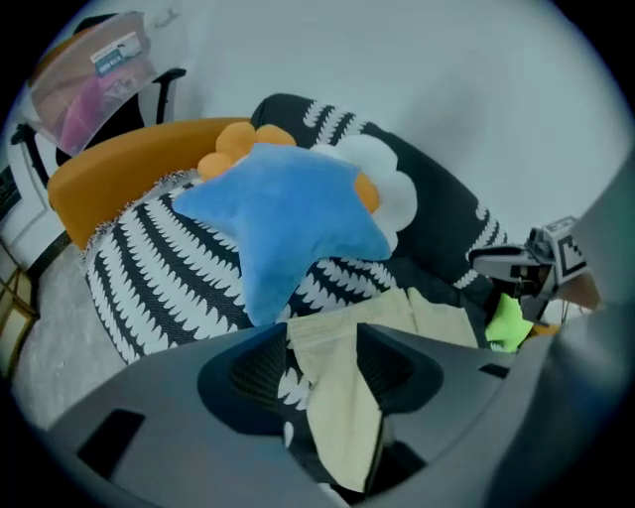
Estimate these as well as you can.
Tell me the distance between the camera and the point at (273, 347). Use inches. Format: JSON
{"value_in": 2.9}
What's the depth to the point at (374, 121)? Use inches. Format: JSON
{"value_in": 12.7}
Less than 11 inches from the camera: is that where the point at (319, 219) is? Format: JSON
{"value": true}
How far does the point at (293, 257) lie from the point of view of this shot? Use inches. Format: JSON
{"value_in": 7.2}
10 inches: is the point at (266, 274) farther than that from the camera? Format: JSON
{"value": false}
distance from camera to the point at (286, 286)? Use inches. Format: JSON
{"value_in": 7.2}
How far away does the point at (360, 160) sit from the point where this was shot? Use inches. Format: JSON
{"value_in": 12.3}
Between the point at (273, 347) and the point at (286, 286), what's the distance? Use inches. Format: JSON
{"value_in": 4.4}
